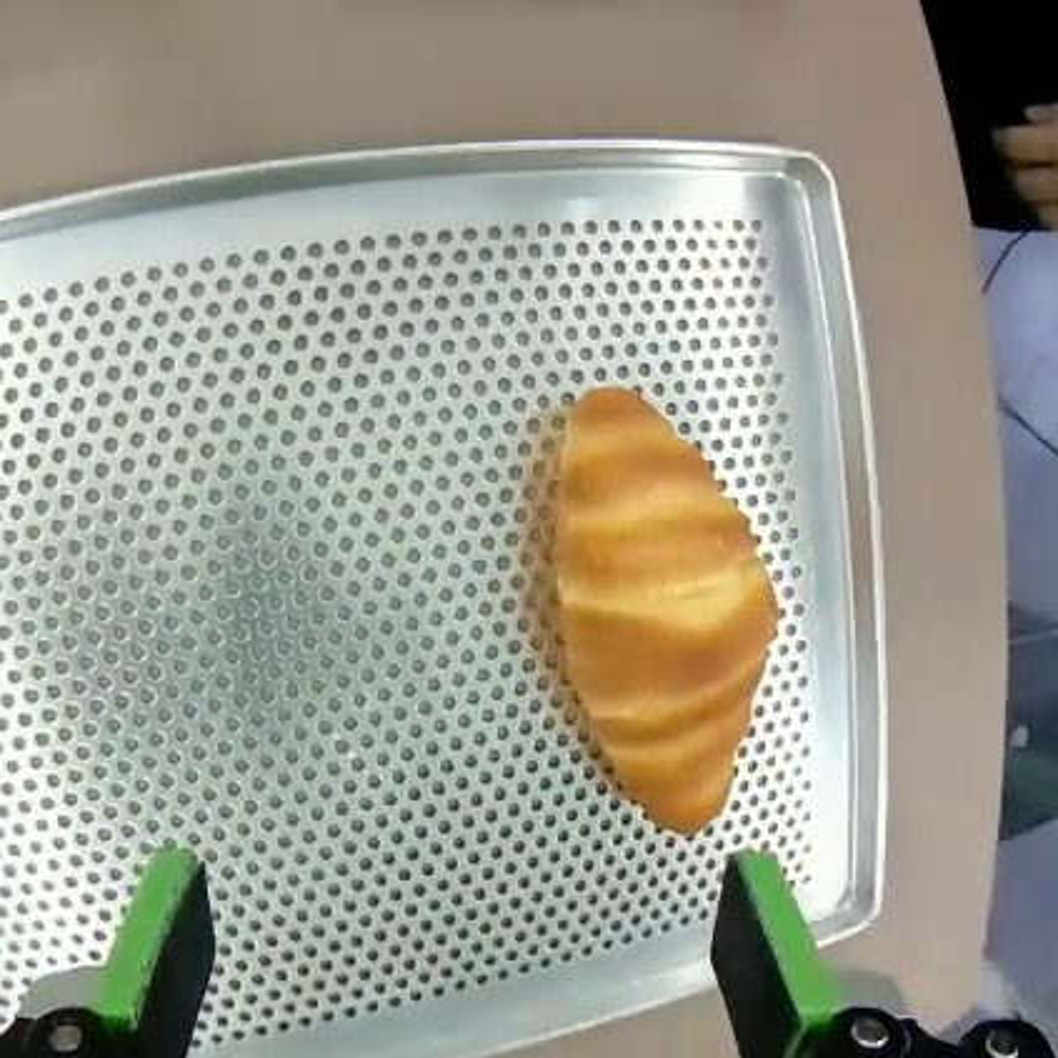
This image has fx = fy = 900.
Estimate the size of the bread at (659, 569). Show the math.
Real span ≈ 14.1 cm
Edge pixels: (644, 395), (683, 833)
Span in the image = sqrt((683 - 644)^2 + (833 - 395)^2) = 440 px
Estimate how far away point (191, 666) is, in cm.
26.8
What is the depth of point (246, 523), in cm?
26.6
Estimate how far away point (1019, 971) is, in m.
1.626
